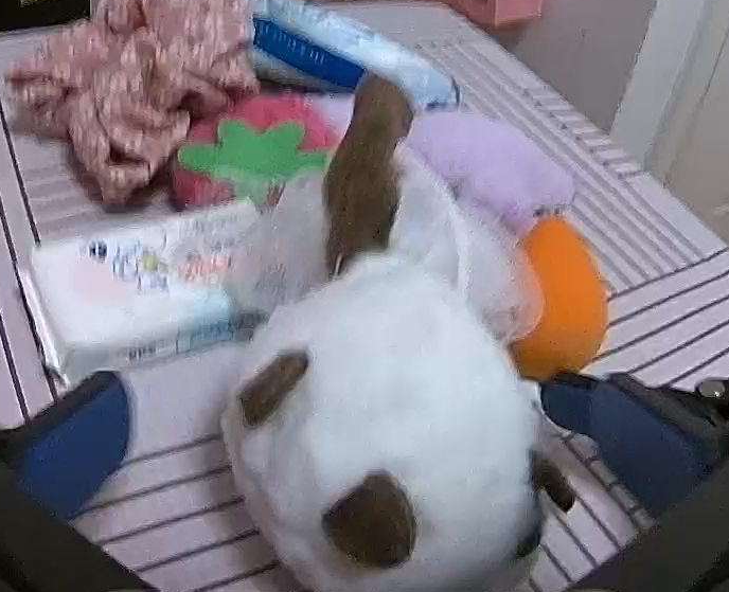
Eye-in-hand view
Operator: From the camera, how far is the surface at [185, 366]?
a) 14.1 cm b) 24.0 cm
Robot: b
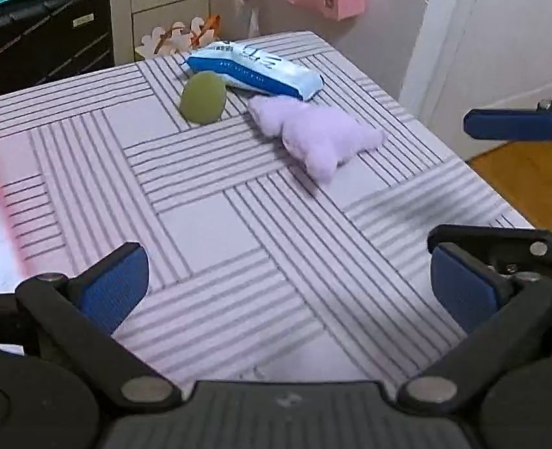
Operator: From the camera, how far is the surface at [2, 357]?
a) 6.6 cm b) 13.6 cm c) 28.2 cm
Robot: a
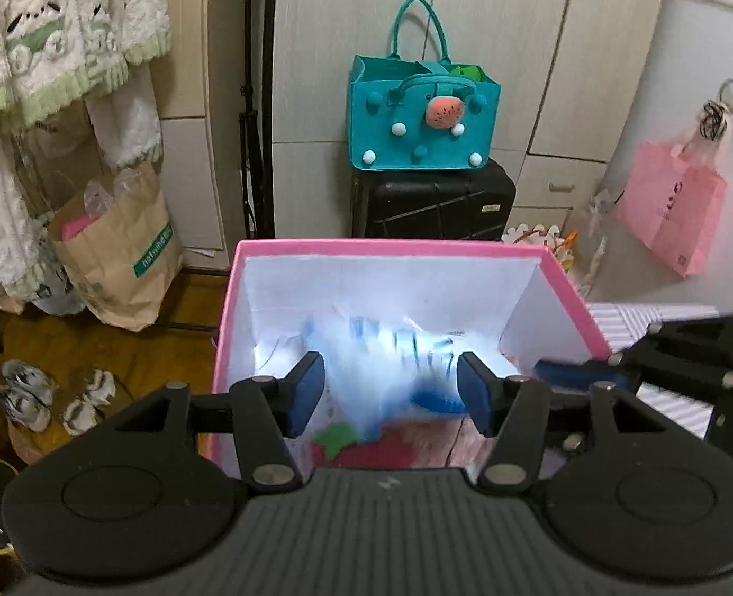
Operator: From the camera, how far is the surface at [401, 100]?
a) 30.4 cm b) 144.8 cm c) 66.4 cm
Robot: c
